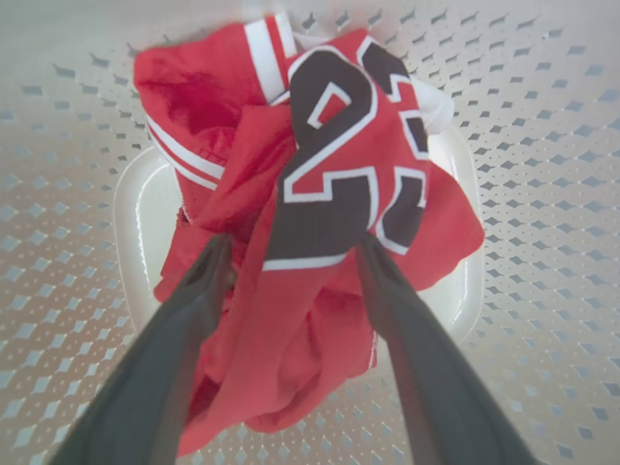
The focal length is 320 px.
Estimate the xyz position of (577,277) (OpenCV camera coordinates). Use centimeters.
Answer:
(16.1, 2.7, 19.4)

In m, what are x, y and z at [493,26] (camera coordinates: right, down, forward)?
(0.074, -0.083, 0.126)

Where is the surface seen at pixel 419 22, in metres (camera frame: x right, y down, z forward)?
(0.043, -0.083, 0.124)

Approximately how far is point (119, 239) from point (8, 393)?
0.091m

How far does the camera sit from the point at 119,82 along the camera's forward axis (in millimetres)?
126

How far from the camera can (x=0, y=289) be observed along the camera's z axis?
11.3cm

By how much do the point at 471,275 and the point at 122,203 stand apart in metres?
0.260

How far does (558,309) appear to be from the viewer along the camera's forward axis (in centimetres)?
20.9

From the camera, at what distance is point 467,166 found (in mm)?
245

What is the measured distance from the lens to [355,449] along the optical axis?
0.640ft

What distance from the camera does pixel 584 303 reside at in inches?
7.51

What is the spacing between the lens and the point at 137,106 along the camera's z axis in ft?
0.479

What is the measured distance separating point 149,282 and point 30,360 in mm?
88

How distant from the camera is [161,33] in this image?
108 mm

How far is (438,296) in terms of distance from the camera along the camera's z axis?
0.260 meters

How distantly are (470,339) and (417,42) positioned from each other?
0.746 feet
